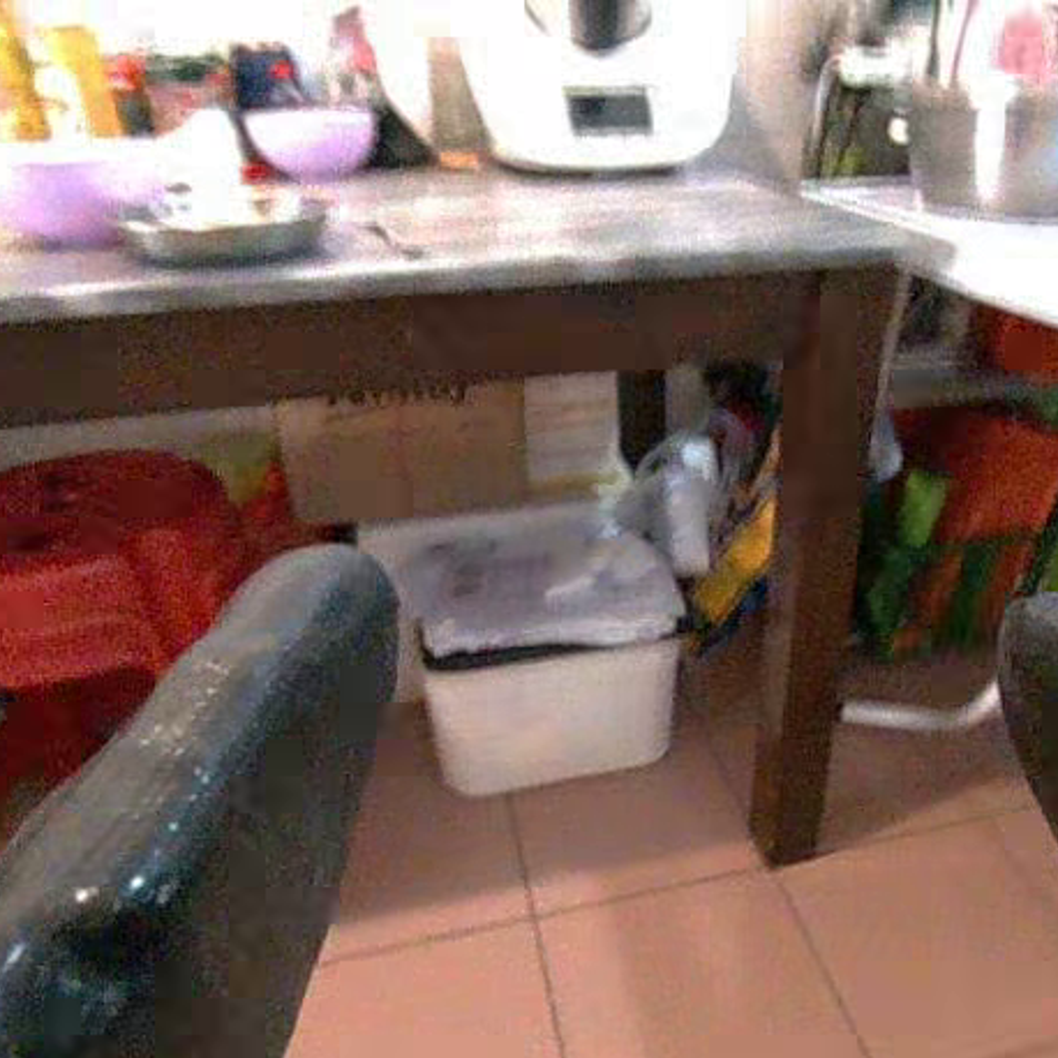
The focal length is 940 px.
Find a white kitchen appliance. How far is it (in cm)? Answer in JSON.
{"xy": [585, 86], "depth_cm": 102.3}
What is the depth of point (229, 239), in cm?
63.2
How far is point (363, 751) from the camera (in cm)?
9.1
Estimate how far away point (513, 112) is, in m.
1.003
